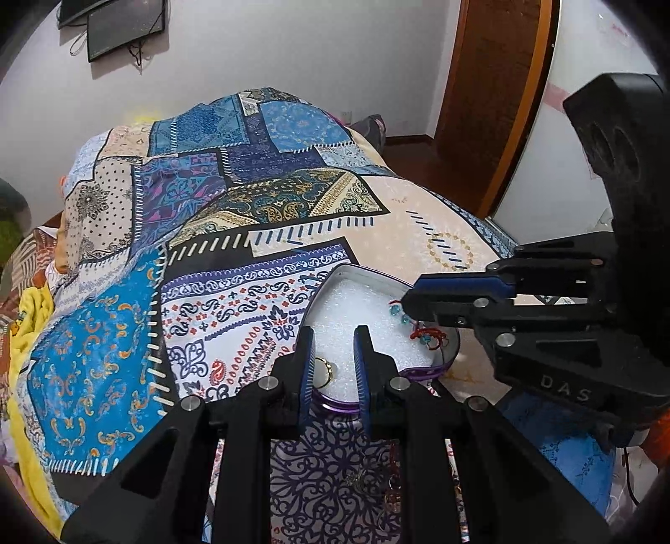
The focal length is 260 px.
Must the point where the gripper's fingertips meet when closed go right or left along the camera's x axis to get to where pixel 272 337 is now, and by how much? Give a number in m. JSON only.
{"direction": "left", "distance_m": 0.043}

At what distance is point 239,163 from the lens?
483mm

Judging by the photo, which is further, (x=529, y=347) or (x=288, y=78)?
(x=288, y=78)

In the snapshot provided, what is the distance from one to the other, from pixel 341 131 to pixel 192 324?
0.599 m

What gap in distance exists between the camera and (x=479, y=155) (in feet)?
4.980

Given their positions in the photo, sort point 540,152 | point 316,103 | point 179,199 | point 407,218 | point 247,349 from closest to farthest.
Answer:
point 247,349, point 407,218, point 179,199, point 540,152, point 316,103

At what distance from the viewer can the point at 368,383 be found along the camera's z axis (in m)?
0.079

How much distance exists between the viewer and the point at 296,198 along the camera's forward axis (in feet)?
0.857

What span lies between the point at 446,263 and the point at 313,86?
1.484 metres

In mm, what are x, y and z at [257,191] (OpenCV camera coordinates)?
(-87, -86, 265)

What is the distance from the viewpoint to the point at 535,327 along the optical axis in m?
0.072

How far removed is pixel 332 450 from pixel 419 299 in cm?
9.9

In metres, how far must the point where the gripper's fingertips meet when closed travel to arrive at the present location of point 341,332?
0.027

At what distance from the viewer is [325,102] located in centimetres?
135.3

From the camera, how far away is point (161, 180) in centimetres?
39.9

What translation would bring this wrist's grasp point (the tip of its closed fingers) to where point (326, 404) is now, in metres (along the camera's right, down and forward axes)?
(-0.004, 0.034, -0.012)

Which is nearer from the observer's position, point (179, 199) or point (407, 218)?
point (407, 218)

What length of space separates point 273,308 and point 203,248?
82mm

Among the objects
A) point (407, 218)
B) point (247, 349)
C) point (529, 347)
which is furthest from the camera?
point (407, 218)

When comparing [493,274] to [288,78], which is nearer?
[493,274]

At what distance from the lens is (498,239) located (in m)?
0.281

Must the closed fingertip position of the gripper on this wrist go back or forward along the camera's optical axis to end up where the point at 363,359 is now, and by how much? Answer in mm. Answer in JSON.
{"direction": "back", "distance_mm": 37}

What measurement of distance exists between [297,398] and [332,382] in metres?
0.061

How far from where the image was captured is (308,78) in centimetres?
117.5

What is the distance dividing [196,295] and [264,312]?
5.7 cm

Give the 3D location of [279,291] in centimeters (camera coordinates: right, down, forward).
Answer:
(-4.4, 1.6, 19.7)

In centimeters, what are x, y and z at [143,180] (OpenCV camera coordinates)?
(-38.5, -17.9, 38.6)
